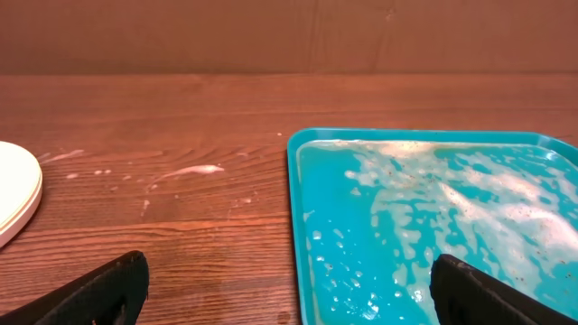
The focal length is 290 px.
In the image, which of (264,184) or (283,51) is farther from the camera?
(283,51)

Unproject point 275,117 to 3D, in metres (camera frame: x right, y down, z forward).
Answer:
(-0.024, -0.072, 0.465)

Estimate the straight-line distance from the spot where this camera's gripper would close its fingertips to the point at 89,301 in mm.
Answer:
53

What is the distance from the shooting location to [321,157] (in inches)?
15.13

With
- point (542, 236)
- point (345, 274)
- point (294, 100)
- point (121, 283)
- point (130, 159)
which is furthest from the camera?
point (294, 100)

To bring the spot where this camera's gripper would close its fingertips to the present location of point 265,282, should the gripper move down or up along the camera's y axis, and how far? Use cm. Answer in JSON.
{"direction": "down", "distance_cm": 6.8}

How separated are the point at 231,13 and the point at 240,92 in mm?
143

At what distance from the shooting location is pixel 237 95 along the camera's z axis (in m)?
0.520

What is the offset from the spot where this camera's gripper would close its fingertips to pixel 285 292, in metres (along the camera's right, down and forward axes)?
(-0.002, 0.074, 0.149)

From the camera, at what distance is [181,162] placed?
36.7cm

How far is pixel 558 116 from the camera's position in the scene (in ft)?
1.712

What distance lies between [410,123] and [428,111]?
6.3 centimetres

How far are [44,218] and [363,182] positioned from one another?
339 millimetres

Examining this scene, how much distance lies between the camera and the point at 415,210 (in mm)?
319

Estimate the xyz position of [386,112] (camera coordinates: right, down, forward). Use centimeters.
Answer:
(16.5, -8.7, 49.9)

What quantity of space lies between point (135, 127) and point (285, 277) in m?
0.315

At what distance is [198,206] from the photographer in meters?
0.313

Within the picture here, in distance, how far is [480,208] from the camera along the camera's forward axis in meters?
0.327

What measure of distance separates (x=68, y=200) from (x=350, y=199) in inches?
11.95

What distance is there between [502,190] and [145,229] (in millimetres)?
407

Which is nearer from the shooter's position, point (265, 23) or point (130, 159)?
point (130, 159)

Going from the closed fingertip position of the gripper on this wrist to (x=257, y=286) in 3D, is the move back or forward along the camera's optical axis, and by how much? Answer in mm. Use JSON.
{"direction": "forward", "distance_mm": 151}

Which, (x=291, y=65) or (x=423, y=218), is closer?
(x=423, y=218)

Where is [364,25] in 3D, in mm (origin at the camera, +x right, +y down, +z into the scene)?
(145, -269, 570)

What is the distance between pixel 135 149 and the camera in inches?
15.07

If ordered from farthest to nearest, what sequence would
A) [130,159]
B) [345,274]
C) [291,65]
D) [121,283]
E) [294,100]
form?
[291,65] > [294,100] > [130,159] > [345,274] > [121,283]

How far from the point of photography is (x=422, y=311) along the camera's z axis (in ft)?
0.773
